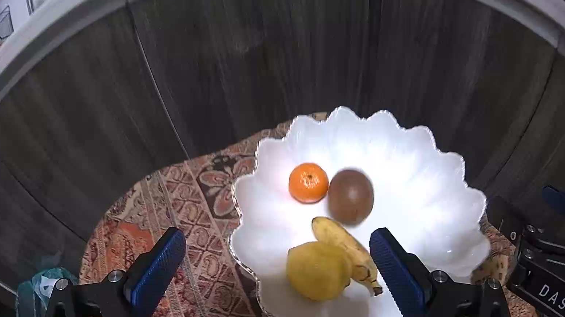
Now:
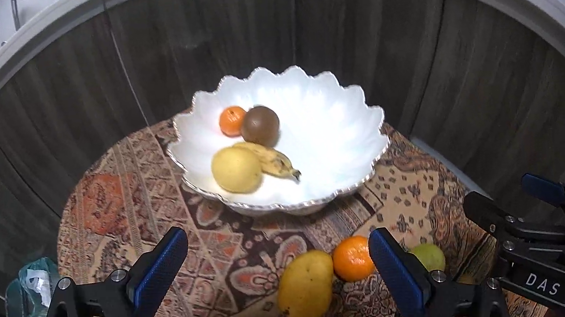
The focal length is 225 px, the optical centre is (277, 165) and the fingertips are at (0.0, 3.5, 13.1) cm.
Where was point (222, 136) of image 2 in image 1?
[292, 202]
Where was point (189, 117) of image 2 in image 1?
[251, 179]
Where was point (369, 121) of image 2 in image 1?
[468, 209]
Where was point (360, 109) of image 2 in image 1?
[458, 186]
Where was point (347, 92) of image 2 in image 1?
[445, 160]
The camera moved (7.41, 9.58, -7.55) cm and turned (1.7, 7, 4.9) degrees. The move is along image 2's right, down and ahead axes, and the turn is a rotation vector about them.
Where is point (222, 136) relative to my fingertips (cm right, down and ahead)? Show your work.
Same point in image 1: (292, 202)
Lens distortion: small
With the camera's turn undone = (292, 202) rotated by (-1.7, -7, -4.9) degrees = (268, 209)
Shift in y = 209 - 136 = 73 px
Pixels from centre = 209 - 165 = 44 px
Depth = (focal length · move down - pixels from centre · move ahead) / shift = (225 · 9.58 - 44 · (-7.55)) / 73 = (2155.5 - (-332.2)) / 73 = 2487.7 / 73 = 34.1 cm
Right of the camera ≈ -8.6 cm
Down from the camera ≈ -4.5 cm
Offset = (right, down, depth) - fingertips = (-8.6, -4.5, 34.1) - (0.0, 3.5, 13.1) = (-8.6, -8.0, 21.0) cm
Is that point where the fingertips would close? no
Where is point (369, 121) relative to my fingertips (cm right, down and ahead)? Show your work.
Same point in image 1: (468, 209)
Lens distortion: too large to triangulate
Depth ≈ 28.5 cm
Right of the camera ≈ 12.5 cm
Down from the camera ≈ -6.0 cm
Offset = (right, down, depth) - fingertips = (12.5, -6.0, 28.5) - (0.0, 3.5, 13.1) = (12.5, -9.5, 15.4) cm
Is that point where the fingertips would close? no
